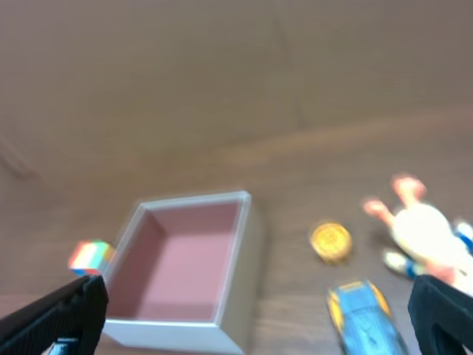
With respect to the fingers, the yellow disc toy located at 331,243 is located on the right.
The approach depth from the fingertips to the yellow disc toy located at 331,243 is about 11.3 in.
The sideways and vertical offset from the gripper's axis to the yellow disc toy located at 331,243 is 4.1 in right and 7.6 in down.
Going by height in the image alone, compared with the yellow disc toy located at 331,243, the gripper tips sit lower.
